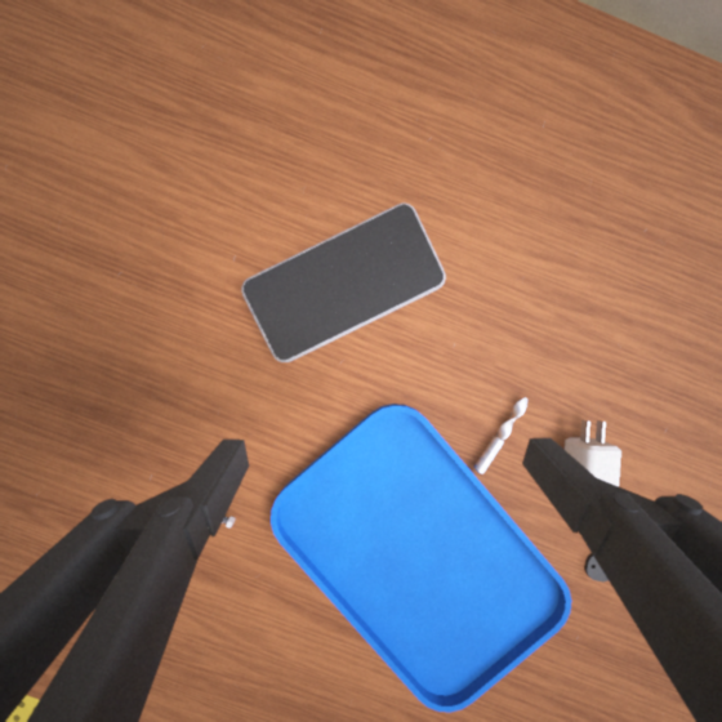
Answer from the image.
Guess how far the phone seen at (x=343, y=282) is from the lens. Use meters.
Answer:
Around 0.226 m.
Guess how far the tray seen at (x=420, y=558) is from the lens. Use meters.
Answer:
Around 0.239 m.
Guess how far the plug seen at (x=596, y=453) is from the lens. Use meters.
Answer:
Around 0.213 m.
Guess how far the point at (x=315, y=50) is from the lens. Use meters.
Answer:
Around 0.229 m.
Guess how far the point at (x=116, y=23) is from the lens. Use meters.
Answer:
Around 0.226 m.
